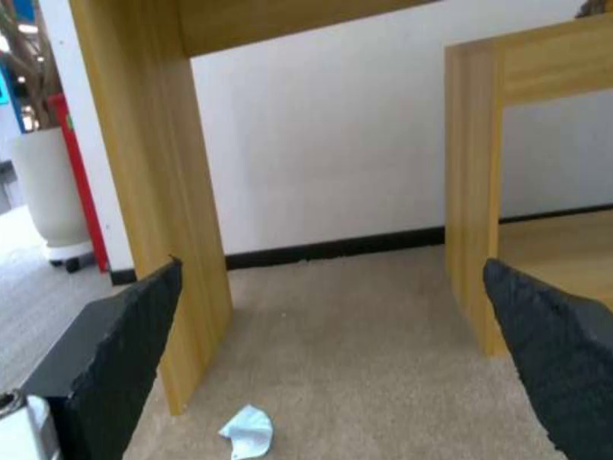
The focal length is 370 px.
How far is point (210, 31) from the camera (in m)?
0.920
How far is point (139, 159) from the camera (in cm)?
70.9
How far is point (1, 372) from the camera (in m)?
1.095
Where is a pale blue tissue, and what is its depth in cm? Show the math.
Location: (249, 434)
Edge pixels: (238, 411), (257, 457)
Apparent span = √((257 - 238)² + (457 - 411)²) = 50 px
True span ≈ 9.8 cm
Depth = focal length · true span / apparent span = 370 · 9.8 / 50 = 72.5 cm
